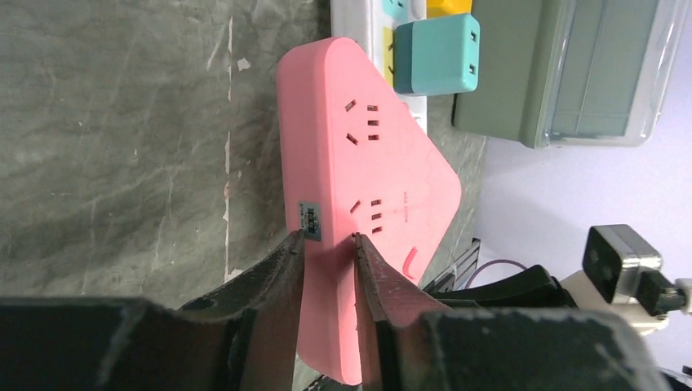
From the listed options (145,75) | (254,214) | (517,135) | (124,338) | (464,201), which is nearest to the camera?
(124,338)

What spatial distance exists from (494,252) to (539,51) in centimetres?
46.8

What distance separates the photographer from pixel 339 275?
14.0cm

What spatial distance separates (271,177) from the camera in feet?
0.734

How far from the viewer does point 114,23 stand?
13.7 centimetres

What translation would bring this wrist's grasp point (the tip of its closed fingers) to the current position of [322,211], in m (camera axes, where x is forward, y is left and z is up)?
(-0.015, 0.002, 0.012)

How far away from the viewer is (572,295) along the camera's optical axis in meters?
0.248

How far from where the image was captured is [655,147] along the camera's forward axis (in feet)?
1.889

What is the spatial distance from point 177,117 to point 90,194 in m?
0.050

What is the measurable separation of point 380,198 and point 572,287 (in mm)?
183

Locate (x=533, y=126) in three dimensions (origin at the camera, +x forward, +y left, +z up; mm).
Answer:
(404, -217, 82)

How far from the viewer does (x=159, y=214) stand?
0.549ft

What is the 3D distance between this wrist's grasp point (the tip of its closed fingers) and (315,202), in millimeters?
22

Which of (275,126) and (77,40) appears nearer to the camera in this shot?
(77,40)

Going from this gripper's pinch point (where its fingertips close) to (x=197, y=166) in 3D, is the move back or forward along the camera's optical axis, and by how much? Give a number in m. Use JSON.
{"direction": "forward", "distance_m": 0.030}

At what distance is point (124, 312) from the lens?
0.035 m

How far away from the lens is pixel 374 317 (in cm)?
6.6

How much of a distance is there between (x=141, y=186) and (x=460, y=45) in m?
0.187

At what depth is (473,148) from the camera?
599 millimetres

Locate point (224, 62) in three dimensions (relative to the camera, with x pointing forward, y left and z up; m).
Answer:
(0.180, 0.062, 0.070)

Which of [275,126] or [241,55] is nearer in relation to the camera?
[241,55]

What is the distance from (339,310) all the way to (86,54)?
13.9 centimetres

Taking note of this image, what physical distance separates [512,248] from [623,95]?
0.418 m

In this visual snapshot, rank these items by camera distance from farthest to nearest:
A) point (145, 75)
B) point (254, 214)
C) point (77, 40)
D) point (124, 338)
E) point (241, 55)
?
point (254, 214), point (241, 55), point (145, 75), point (77, 40), point (124, 338)

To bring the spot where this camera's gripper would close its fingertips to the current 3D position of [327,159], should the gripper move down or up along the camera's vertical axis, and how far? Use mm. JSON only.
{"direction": "up", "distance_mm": 32}

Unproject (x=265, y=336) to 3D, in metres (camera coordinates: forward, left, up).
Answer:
(0.076, 0.017, -0.030)
